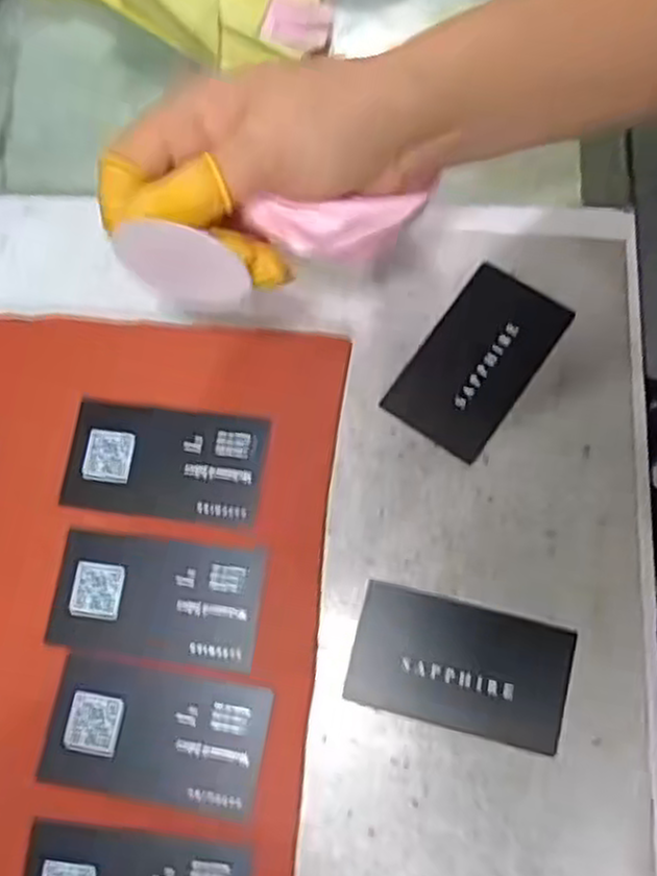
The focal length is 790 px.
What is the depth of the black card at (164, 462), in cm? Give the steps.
Edges: (69, 453), (261, 475)
Physical span ~ 8.5 cm
Apparent span = sqrt((261 - 69)**2 + (475 - 453)**2) = 193 px
Distance = focal length * physical span / apparent span = 790 * 8.5 / 193 = 34.8 cm
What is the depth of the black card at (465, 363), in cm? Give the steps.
Edges: (531, 286), (426, 438)
Physical span ~ 8.4 cm
Apparent span = sqrt((531 - 426)**2 + (438 - 286)**2) = 185 px
Distance = focal length * physical span / apparent span = 790 * 8.4 / 185 = 35.9 cm
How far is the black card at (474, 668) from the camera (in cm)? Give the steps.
Edges: (354, 639), (567, 695)
Physical span ~ 9.0 cm
Apparent span = sqrt((567 - 354)**2 + (695 - 639)**2) = 220 px
Distance = focal length * physical span / apparent span = 790 * 9.0 / 220 = 32.3 cm
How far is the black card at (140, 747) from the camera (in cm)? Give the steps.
Edges: (51, 716), (263, 759)
Physical span ~ 8.6 cm
Apparent span = sqrt((263 - 51)**2 + (759 - 716)**2) = 216 px
Distance = focal length * physical span / apparent span = 790 * 8.6 / 216 = 31.5 cm
